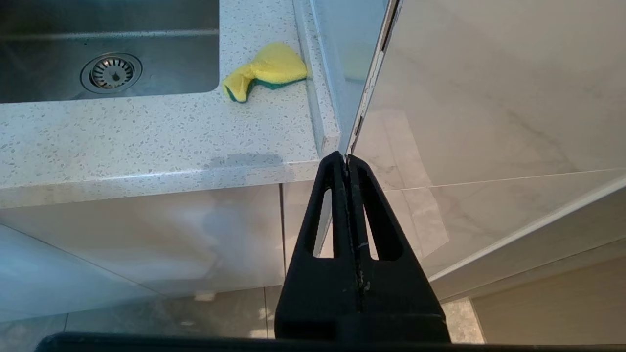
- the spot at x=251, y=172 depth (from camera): 13.6 in
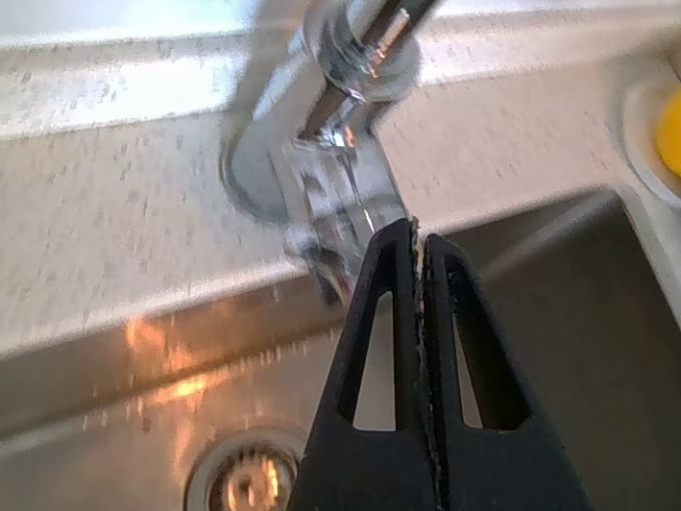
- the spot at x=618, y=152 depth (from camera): 16.3 in
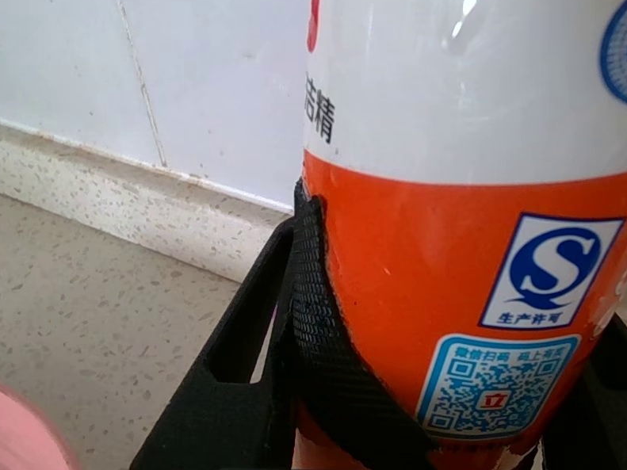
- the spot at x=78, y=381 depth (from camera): 10.0 in
